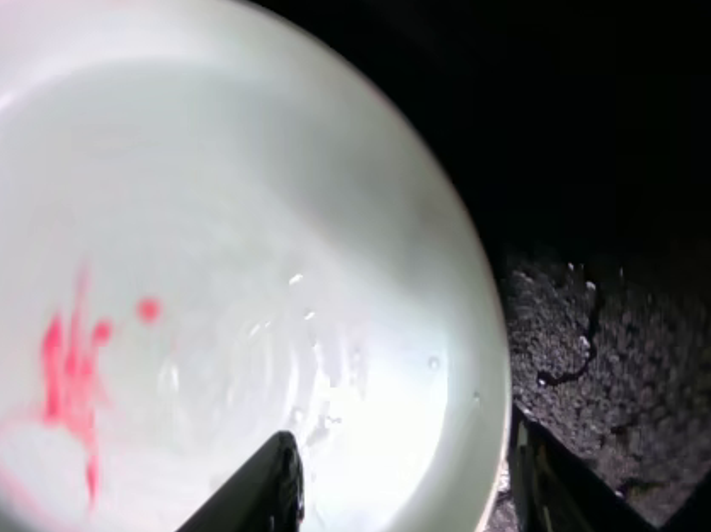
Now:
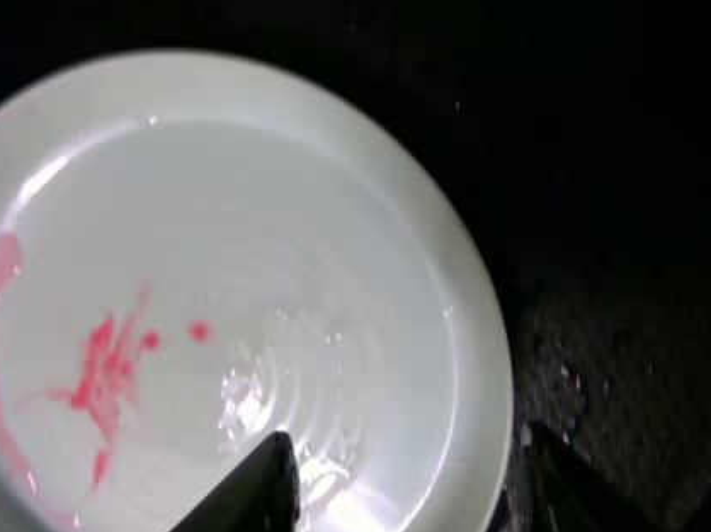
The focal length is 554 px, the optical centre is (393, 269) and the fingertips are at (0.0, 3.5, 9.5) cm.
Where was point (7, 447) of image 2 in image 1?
out of view
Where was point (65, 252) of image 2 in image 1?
out of view
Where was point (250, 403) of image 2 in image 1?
[221, 378]
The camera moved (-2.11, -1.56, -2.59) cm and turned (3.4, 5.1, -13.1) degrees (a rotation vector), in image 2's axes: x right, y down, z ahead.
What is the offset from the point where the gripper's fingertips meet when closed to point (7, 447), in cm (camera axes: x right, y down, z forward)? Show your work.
Match in image 1: out of view, so can't triangulate
Estimated depth ≈ 17.5 cm
Right of the camera = (x − centre x) × depth / focal length = (7 − 393) × 17.5 / 554 = -12.2 cm
Down from the camera = (y − centre y) × depth / focal length = (447 − 269) × 17.5 / 554 = 5.6 cm
Offset = (right, down, depth) − fingertips = (-12.2, 5.6, 17.5) − (0.0, 3.5, 9.5) = (-12.2, 2.1, 8.0) cm
Between the fingers? no
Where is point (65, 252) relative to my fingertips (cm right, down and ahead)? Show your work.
Match in image 1: out of view, so can't triangulate
Estimated depth ≈ 16.7 cm
Right of the camera = (x − centre x) × depth / focal length = (65 − 393) × 16.7 / 554 = -9.9 cm
Down from the camera = (y − centre y) × depth / focal length = (252 − 269) × 16.7 / 554 = -0.5 cm
Offset = (right, down, depth) − fingertips = (-9.9, -0.5, 16.7) − (0.0, 3.5, 9.5) = (-9.9, -4.0, 7.2) cm
Between the fingers? no
